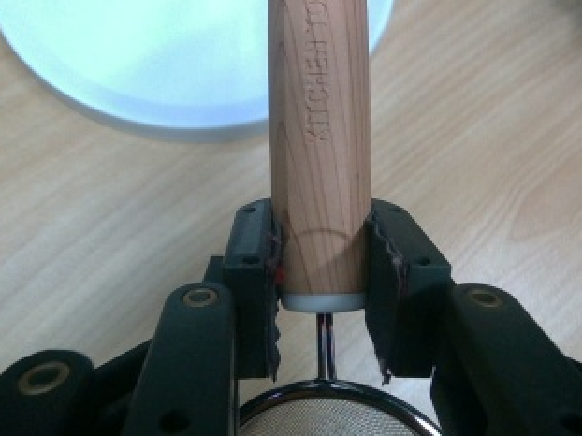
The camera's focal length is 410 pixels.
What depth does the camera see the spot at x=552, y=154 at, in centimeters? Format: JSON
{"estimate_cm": 21.3}
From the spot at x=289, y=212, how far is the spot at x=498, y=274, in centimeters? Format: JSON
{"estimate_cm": 13.8}
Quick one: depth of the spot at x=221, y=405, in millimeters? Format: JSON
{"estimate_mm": 50}
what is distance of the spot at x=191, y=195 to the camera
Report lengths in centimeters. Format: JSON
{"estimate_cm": 18.5}
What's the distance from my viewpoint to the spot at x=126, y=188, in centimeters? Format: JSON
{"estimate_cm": 18.2}
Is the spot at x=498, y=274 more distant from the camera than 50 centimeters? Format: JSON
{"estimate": false}
